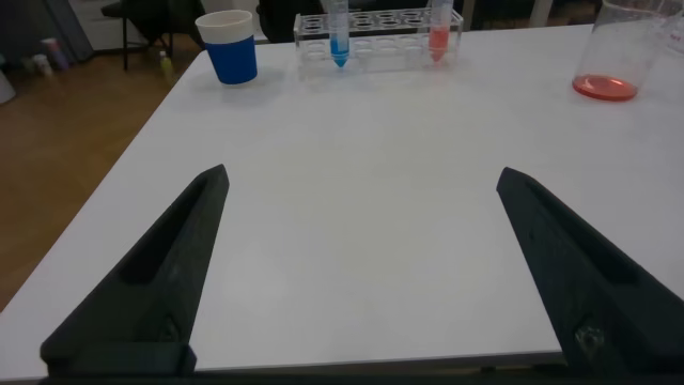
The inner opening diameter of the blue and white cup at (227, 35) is 0.068 metres.
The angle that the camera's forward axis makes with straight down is 47°.
